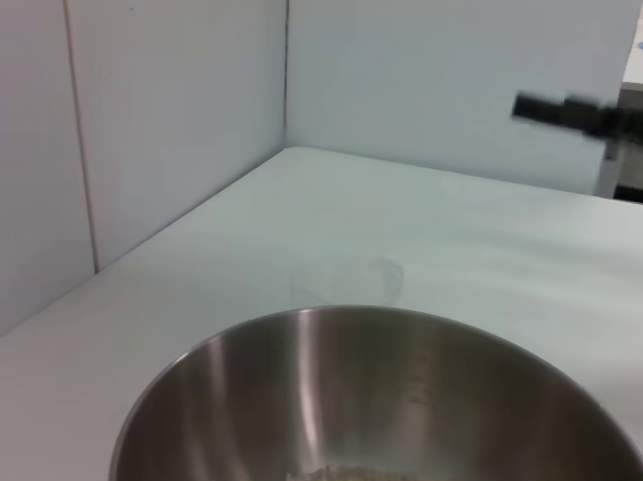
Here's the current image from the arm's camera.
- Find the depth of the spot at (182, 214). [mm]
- 686 mm
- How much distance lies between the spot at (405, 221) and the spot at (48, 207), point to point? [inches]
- 13.8 in
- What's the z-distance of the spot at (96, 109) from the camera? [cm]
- 52.5 cm
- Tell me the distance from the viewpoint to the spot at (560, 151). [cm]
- 78.3 cm
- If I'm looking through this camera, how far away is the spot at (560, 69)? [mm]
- 746 mm
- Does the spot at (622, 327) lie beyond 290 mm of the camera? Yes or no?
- Yes
